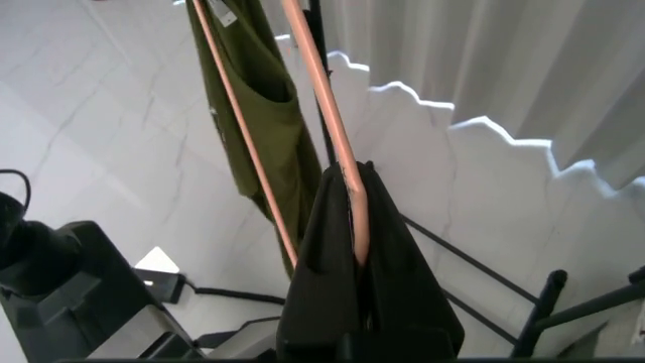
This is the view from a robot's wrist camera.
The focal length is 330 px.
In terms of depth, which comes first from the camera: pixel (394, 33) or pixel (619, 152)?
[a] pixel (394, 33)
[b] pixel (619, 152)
b
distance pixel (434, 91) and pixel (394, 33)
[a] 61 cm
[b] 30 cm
b
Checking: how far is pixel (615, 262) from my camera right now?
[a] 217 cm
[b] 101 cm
b
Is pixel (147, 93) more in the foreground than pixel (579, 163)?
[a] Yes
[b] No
b
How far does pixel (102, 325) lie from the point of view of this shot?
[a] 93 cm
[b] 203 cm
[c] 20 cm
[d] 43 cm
d
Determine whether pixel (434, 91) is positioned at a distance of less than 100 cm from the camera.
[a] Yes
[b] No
b
